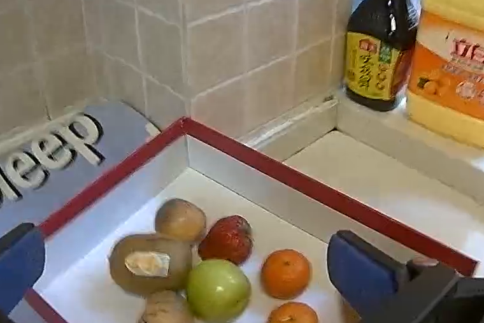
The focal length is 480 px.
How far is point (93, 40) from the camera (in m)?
0.569
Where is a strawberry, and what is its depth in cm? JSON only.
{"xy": [227, 239], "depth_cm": 38.2}
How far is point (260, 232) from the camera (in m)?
0.423
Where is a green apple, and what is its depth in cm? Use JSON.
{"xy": [218, 290], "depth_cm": 33.4}
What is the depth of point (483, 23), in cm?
43.6
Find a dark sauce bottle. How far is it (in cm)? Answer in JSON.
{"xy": [381, 25], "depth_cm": 53.4}
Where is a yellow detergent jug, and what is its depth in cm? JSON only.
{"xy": [473, 50], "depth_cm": 45.6}
